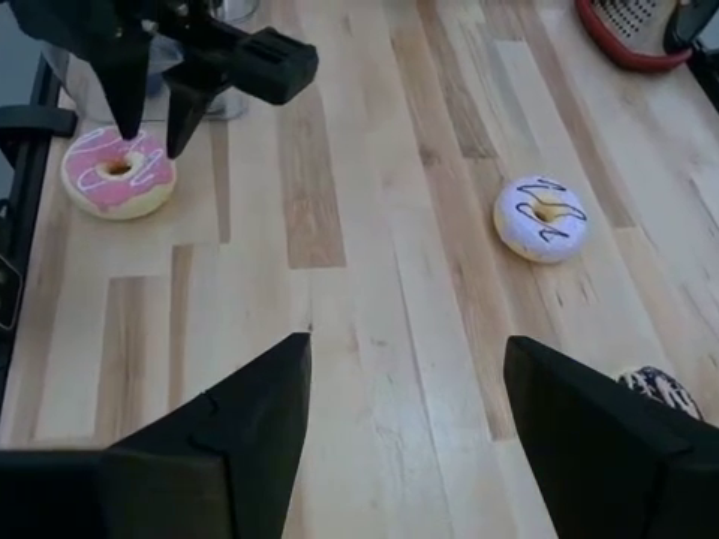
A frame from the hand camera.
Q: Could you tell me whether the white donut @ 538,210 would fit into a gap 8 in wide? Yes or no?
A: Yes
